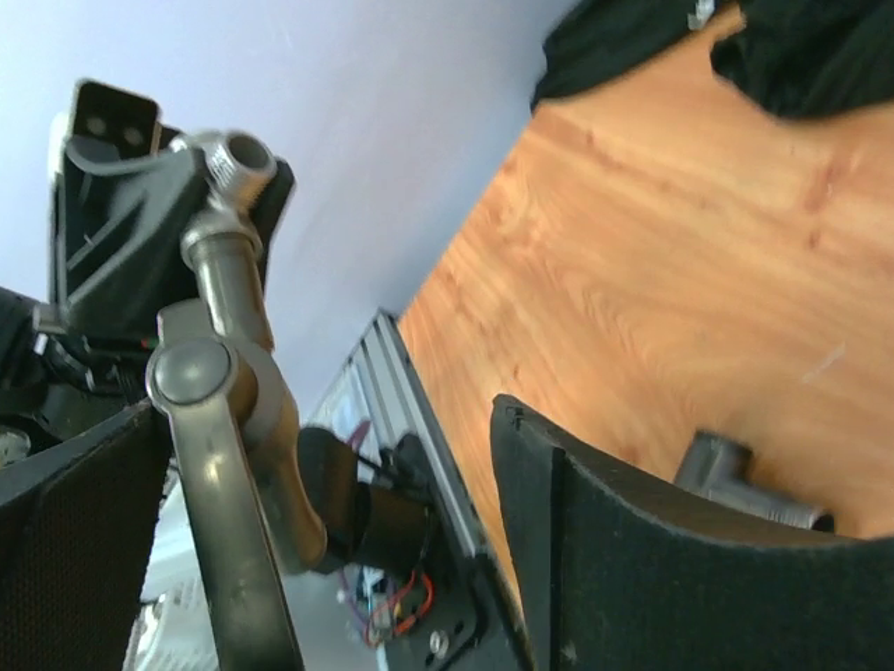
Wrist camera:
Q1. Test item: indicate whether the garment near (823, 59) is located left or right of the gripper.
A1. right

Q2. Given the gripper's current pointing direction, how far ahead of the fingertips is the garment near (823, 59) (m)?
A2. around 0.229 m

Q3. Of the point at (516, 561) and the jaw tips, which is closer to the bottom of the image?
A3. the point at (516, 561)

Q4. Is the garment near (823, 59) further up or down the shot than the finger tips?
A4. up

